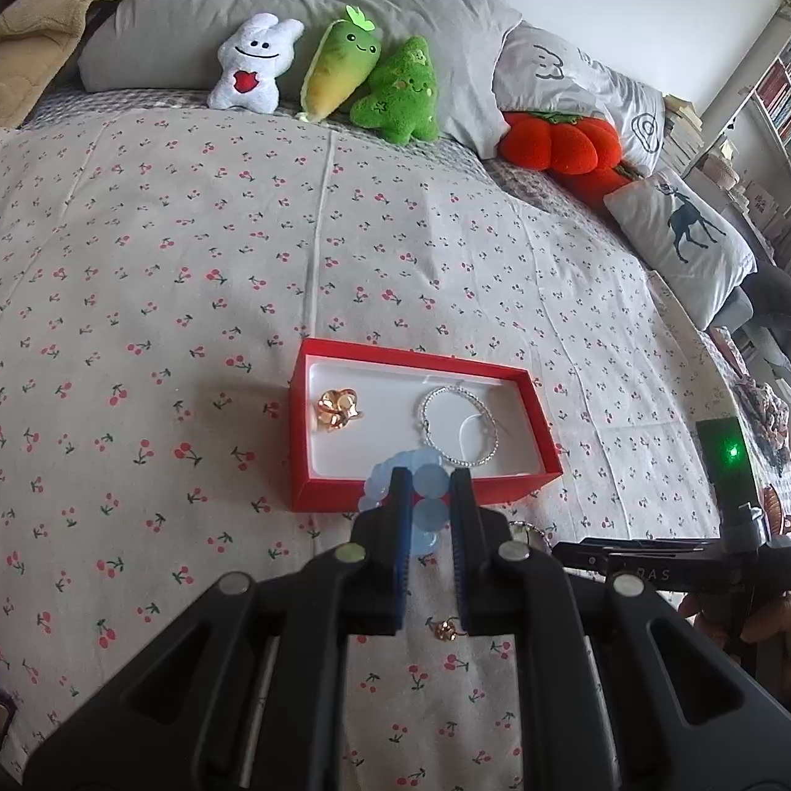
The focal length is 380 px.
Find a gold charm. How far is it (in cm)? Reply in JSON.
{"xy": [337, 405], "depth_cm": 21.8}
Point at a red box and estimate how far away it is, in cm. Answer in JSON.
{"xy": [309, 493], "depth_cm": 18.7}
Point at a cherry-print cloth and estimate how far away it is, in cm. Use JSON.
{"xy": [145, 266], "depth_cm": 23.6}
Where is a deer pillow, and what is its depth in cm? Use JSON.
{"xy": [678, 235], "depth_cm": 70.4}
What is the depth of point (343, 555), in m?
0.079
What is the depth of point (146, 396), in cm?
19.5
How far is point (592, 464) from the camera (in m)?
0.350
